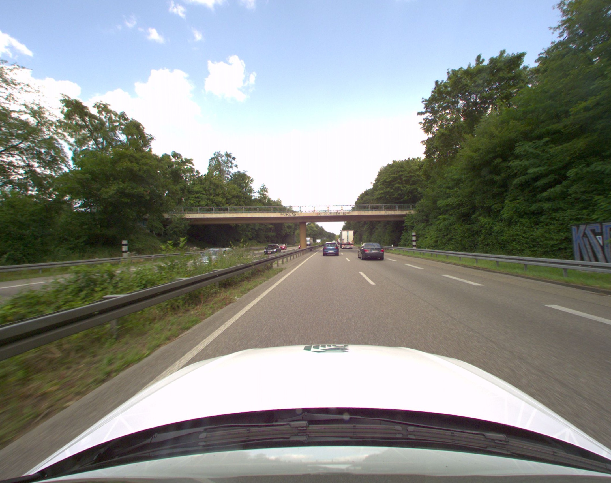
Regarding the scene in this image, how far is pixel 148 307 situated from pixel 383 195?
45.8m

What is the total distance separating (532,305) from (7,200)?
42757 millimetres

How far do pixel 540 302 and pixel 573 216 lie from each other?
8.69 m

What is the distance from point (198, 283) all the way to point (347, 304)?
3.54 m

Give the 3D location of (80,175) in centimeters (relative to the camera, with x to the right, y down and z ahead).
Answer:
(-1709, -495, 2211)

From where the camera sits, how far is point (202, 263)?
29.7ft

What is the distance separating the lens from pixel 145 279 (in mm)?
6306

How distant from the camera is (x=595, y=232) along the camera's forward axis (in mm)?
10227

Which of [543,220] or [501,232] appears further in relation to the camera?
[501,232]

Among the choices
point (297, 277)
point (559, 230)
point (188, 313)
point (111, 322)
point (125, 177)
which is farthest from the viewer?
point (125, 177)

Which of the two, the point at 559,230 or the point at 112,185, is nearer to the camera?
the point at 559,230

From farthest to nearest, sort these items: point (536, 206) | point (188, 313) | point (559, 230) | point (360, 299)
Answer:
point (536, 206) > point (559, 230) > point (360, 299) > point (188, 313)

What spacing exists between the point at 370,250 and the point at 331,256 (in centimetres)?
871

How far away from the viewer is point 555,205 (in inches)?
508

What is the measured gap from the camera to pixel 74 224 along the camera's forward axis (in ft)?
81.8

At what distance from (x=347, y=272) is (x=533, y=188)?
1263 centimetres

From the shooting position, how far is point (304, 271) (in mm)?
13998

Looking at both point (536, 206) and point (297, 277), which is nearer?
point (297, 277)

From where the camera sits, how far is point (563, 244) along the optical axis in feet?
40.6

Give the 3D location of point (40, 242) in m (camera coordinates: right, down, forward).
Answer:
(-17.94, 0.09, 19.91)

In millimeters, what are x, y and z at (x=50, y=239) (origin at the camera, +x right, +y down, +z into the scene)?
(-18540, -166, 21291)

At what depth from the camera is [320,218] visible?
43154mm

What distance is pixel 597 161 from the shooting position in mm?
12791
